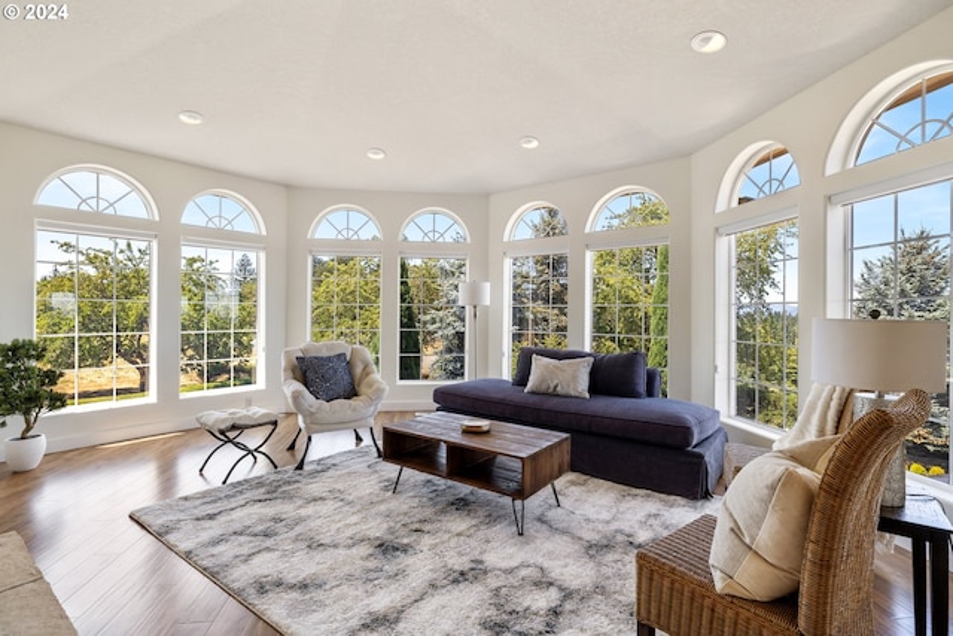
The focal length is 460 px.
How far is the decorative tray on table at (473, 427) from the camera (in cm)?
304.5
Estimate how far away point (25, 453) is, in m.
3.488
